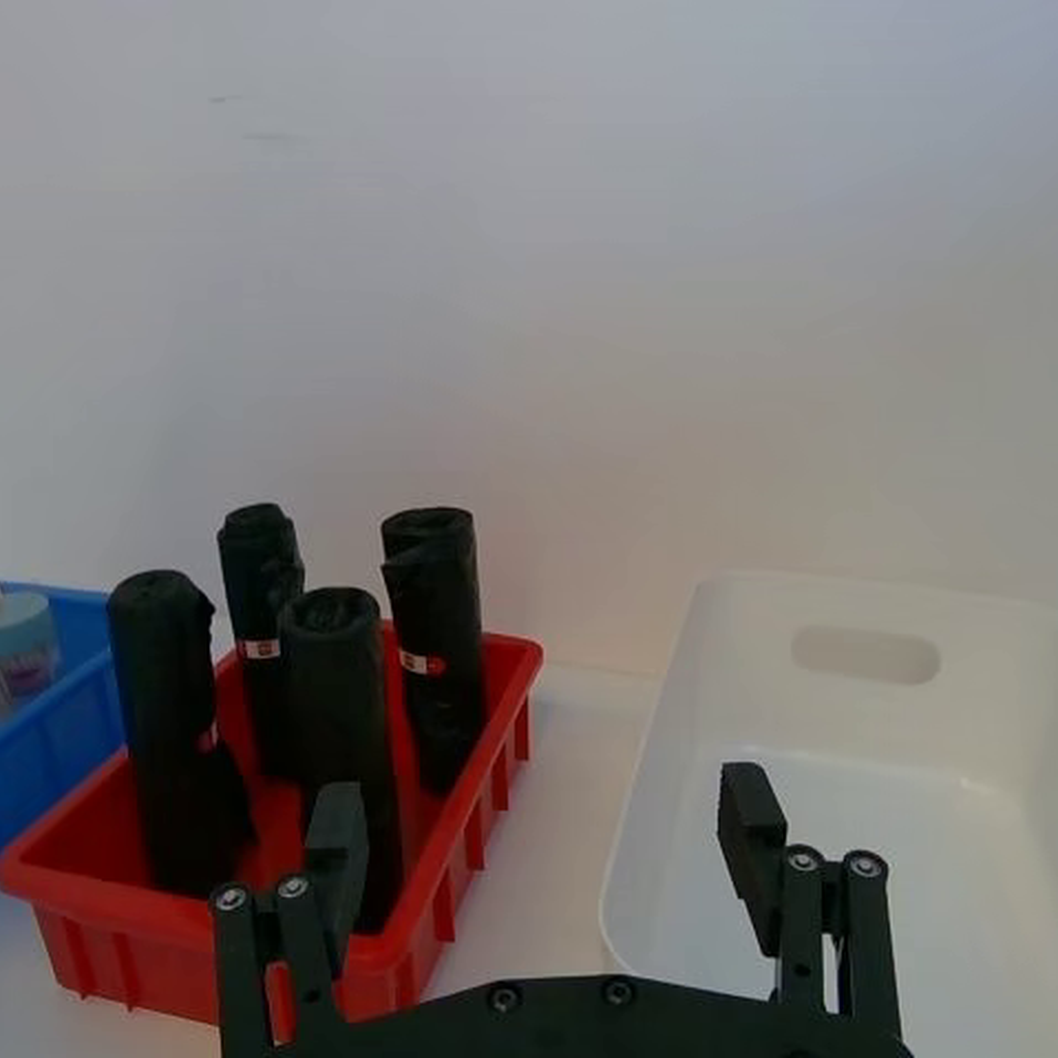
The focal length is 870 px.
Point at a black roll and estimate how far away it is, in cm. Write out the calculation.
Pixel: (195, 809)
Edge pixels: (128, 744), (215, 728)
Size in the image = √((215 - 128)² + (744 - 728)²) = 88 px
Physical size ≈ 3.7 cm
Depth = focal length × physical size / size in the image = 870 × 3.7 / 88 = 36.6 cm
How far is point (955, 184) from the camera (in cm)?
45.0
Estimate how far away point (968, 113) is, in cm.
43.7
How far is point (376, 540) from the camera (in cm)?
63.1
